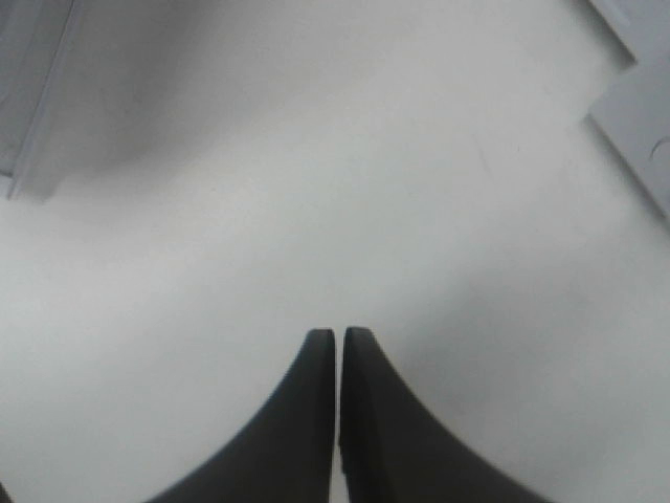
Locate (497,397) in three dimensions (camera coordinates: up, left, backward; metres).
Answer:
(-0.080, -0.078, -0.253)

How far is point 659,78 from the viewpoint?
0.200m

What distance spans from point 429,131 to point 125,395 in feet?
0.624

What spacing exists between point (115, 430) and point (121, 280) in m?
0.067

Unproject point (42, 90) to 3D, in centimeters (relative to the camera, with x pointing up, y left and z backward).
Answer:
(6.6, 13.7, -24.7)

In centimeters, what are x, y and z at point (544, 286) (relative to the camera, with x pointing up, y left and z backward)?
(-2.8, -10.4, -26.0)

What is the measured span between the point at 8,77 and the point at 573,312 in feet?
0.959

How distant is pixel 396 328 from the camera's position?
0.251 m

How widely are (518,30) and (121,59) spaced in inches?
7.74

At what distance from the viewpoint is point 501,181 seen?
10.31 inches

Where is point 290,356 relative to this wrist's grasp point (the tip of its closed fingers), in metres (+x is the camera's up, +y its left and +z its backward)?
(-0.028, 0.021, -0.126)

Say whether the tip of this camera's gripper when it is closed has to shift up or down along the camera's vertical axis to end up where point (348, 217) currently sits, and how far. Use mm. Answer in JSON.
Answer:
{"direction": "up", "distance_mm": 38}

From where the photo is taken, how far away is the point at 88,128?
9.73 inches

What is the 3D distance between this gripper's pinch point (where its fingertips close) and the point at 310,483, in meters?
0.056

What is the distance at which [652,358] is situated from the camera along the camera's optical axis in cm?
26.1

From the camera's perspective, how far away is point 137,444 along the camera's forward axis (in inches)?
9.37

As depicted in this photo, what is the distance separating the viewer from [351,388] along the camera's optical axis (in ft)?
0.320

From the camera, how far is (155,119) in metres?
0.250

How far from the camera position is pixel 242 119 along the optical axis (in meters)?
0.253

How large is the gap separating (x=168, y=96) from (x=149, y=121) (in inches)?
0.58

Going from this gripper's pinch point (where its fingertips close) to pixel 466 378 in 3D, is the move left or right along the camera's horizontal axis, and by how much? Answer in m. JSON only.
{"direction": "right", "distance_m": 0.063}

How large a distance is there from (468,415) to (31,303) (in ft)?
0.684
